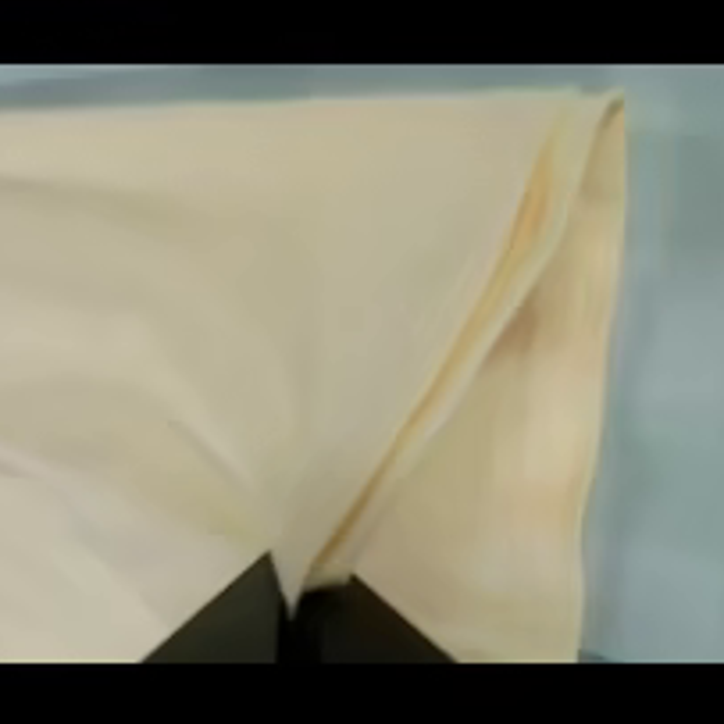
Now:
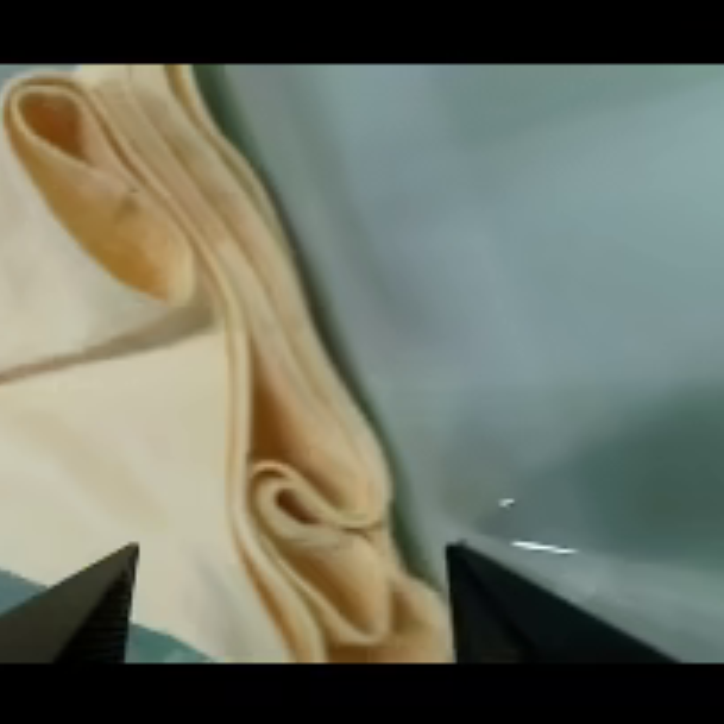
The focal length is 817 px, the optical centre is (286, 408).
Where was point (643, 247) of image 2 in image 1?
out of view
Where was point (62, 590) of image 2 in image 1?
on the gripper
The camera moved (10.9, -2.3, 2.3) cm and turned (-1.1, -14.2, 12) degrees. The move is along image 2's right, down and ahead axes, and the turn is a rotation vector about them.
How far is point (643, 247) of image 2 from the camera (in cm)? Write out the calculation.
Same point in image 1: out of view, so can't triangulate
Estimated depth ≈ 12.2 cm
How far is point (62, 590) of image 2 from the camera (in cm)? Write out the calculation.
Same point in image 1: it moves with the camera, so can't triangulate
Estimated depth ≈ 16.3 cm
